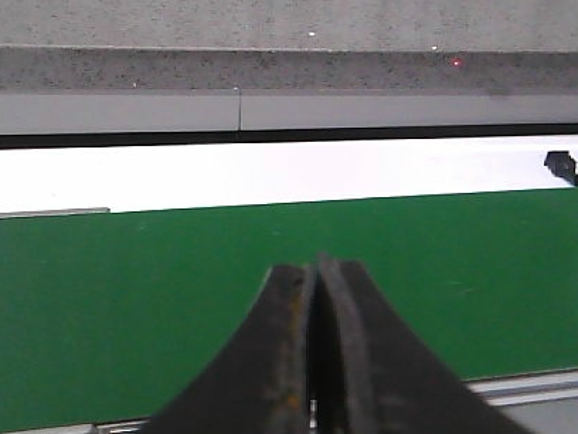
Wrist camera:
- pixel 303,400 or pixel 46,370 in front: pixel 303,400
- pixel 376,413 or pixel 279,136 in front: pixel 376,413
- measured depth of pixel 125,97: 0.599 metres
- camera depth of pixel 68,102: 0.595 metres
